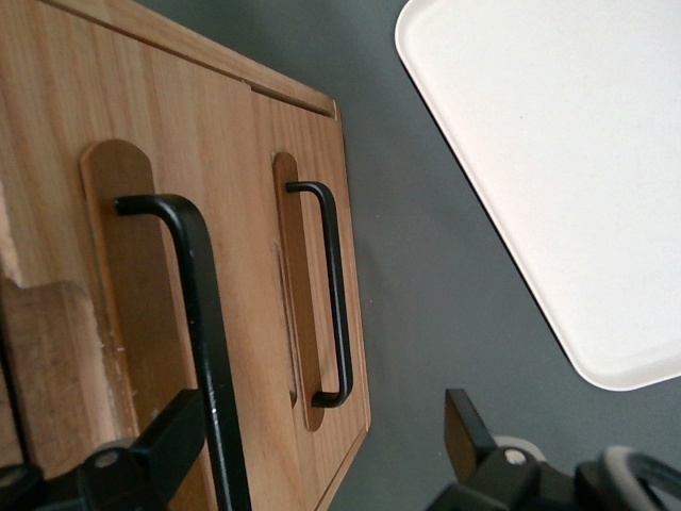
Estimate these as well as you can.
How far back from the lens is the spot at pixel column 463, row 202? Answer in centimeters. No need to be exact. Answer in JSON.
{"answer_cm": 38}
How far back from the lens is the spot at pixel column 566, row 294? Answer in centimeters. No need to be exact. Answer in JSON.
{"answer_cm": 36}
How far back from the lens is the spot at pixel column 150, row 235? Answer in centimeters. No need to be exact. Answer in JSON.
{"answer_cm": 16}
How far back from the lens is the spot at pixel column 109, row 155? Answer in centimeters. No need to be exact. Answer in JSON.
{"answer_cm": 15}
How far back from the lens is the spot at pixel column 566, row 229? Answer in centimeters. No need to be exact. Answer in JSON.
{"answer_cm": 35}
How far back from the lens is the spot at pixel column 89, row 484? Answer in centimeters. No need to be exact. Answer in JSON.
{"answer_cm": 9}
